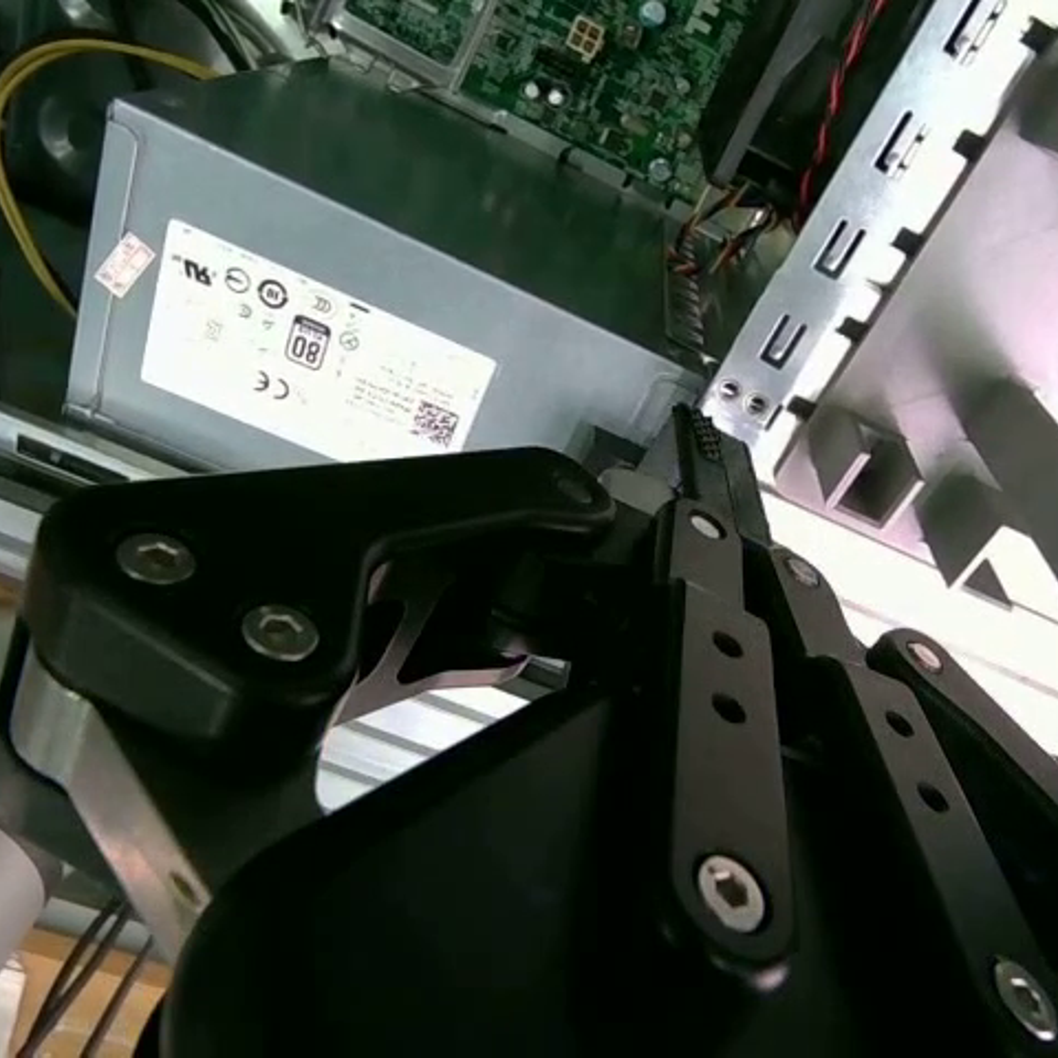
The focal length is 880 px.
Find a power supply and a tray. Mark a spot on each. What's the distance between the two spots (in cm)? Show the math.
Power supply: pixel (347, 307), depth: about 20.0 cm
Tray: pixel (964, 263), depth: about 34.1 cm
Offset across the image: about 20.3 cm
Depth offset = 34.1 - 20.0 = 14.1 cm
Straight-line distance = sqrt(offset across the image^2 + depth offset^2) = sqrt(20.3^2 + 14.1^2) = 24.7 cm
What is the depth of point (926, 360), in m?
0.36
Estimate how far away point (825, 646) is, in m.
0.11
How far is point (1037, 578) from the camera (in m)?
0.42
